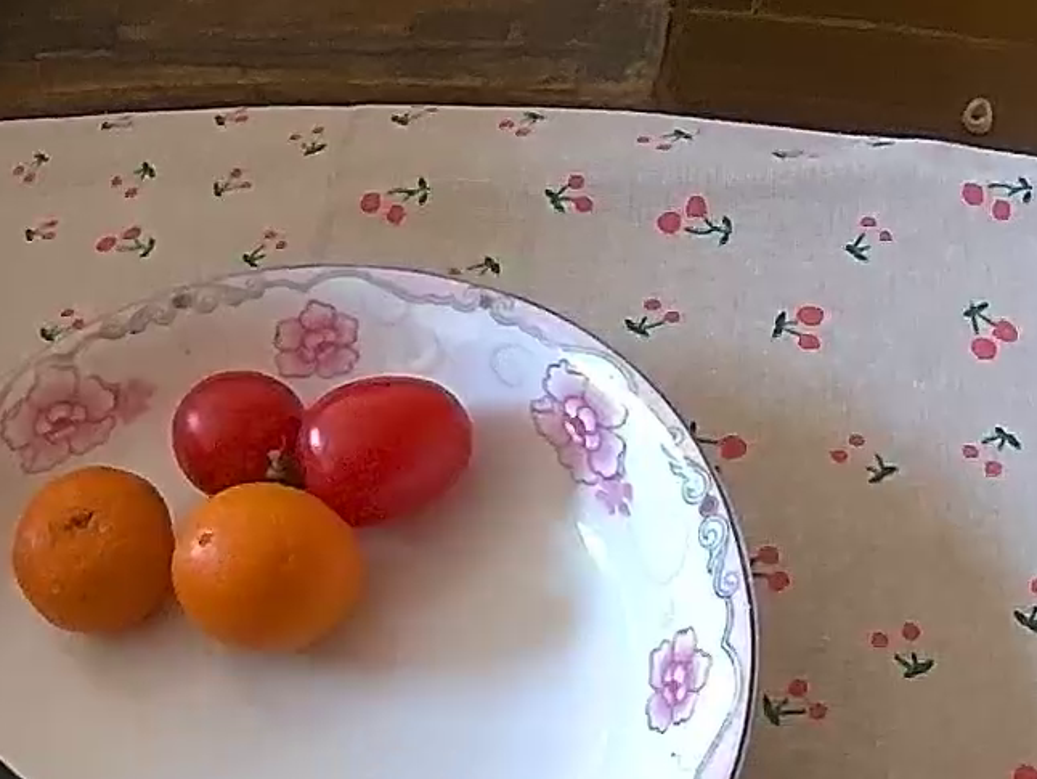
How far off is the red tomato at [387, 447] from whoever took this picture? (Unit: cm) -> 23.3 cm
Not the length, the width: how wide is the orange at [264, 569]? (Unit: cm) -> 3.6 cm
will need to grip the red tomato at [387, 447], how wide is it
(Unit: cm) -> 3.3 cm
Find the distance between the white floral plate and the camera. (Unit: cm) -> 22.8 cm
